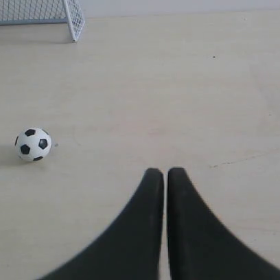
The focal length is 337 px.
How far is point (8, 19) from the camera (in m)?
0.647
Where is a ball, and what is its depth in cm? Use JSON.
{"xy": [33, 145], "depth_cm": 34.3}
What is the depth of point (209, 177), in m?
0.333
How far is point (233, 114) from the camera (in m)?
0.408
